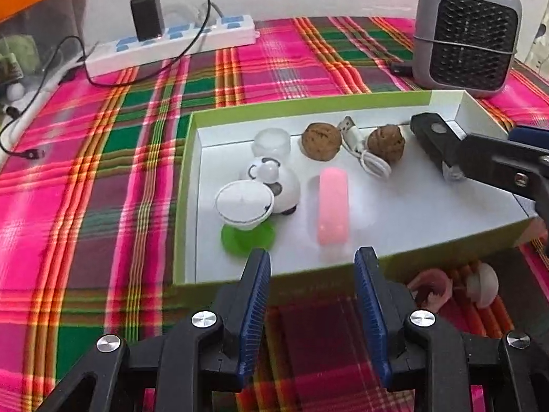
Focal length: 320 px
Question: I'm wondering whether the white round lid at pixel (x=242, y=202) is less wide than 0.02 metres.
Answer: nope

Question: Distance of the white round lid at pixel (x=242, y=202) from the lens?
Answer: 0.171 metres

